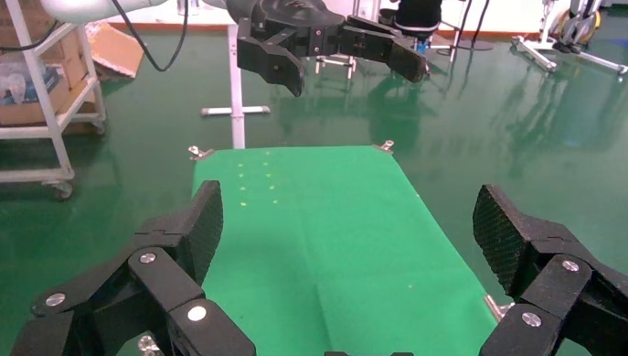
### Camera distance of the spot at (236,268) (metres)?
0.876m

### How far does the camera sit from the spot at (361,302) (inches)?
31.0in

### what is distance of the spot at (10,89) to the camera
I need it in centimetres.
153.2cm

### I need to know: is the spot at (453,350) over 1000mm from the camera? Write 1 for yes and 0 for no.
0

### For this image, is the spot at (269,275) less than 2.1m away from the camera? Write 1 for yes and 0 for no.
1

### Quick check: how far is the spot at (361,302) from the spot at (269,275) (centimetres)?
20.4cm

